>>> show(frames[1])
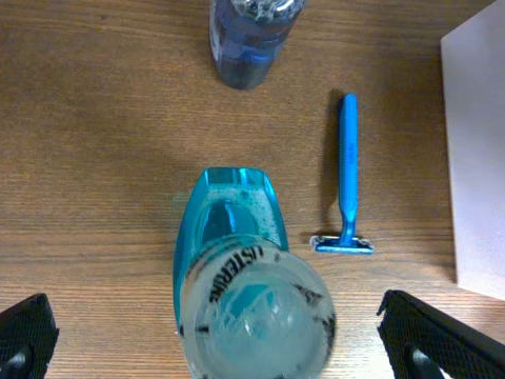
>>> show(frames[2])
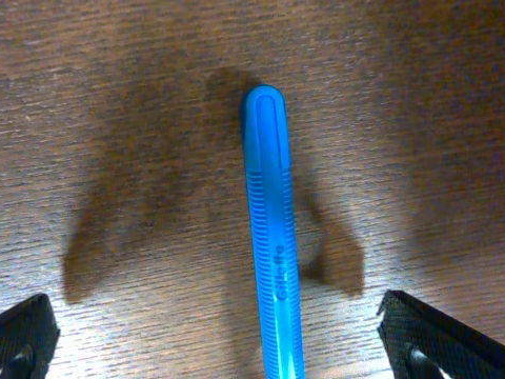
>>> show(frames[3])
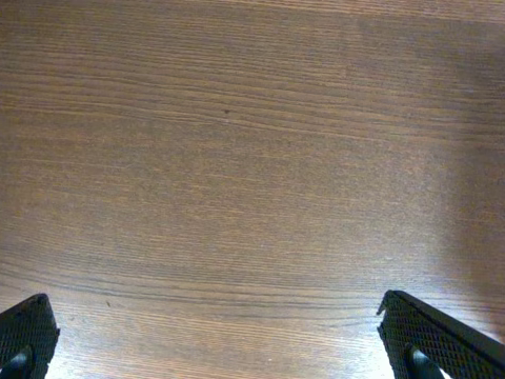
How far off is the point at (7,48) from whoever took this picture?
289 millimetres
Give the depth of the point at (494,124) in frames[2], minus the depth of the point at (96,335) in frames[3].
-209 millimetres
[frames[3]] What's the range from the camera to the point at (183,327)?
310 millimetres
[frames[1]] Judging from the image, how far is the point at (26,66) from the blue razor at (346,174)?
235 millimetres
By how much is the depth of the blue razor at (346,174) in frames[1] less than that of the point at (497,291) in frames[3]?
76 millimetres
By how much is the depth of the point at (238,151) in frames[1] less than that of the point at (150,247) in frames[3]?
59 millimetres
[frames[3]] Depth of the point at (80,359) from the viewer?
308 millimetres
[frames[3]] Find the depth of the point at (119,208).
301 millimetres
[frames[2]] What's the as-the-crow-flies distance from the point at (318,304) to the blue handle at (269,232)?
38 millimetres
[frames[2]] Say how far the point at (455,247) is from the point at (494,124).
37 millimetres
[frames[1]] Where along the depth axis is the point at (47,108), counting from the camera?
224 millimetres
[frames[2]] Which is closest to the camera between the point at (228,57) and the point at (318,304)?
the point at (228,57)
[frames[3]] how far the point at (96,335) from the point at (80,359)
29 millimetres
